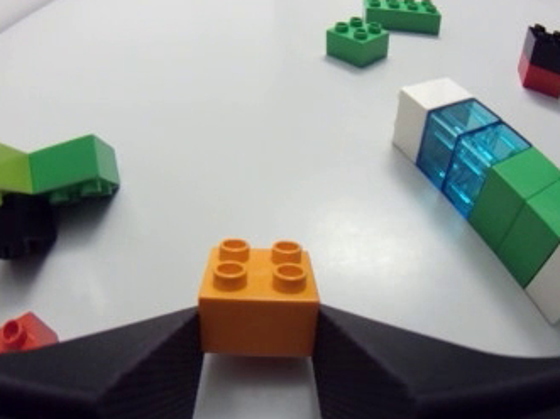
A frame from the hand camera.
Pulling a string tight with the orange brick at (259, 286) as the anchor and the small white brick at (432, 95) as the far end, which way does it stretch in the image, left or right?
right
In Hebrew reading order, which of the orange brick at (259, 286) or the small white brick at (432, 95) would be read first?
the small white brick
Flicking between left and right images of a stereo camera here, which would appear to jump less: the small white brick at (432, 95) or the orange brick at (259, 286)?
the small white brick
